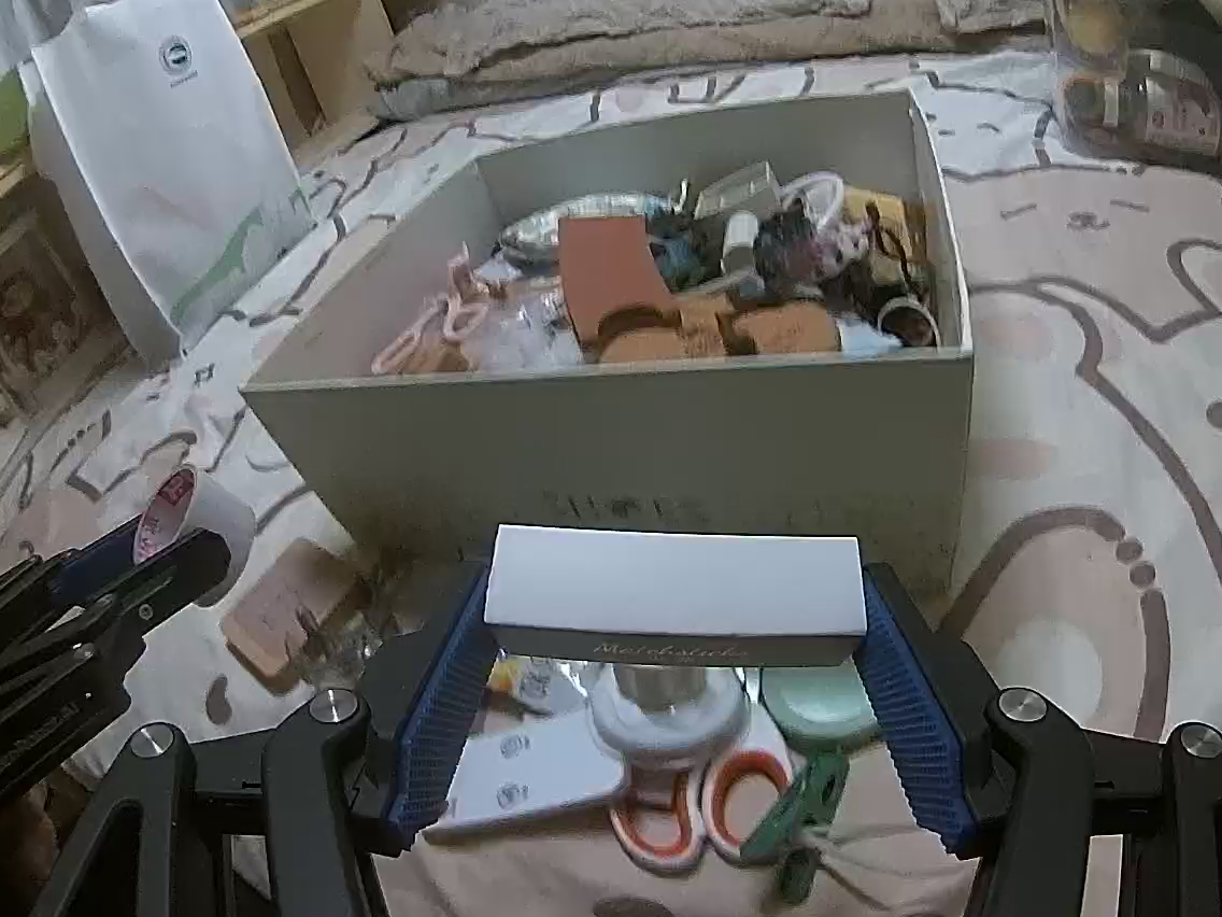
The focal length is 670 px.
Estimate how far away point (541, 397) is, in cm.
21.0
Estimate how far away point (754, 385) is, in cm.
18.6
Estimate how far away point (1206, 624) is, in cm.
18.1
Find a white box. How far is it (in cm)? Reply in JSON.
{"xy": [578, 594], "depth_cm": 10.4}
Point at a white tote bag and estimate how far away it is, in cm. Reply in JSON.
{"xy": [160, 147], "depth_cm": 47.3}
